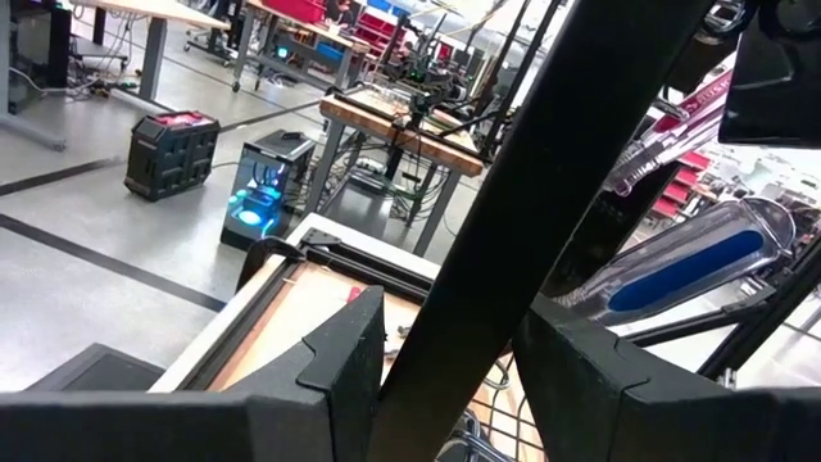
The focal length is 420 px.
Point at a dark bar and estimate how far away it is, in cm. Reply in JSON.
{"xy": [622, 39], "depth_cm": 7.0}
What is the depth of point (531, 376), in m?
0.09
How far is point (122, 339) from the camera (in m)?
1.30
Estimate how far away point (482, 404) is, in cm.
53.1
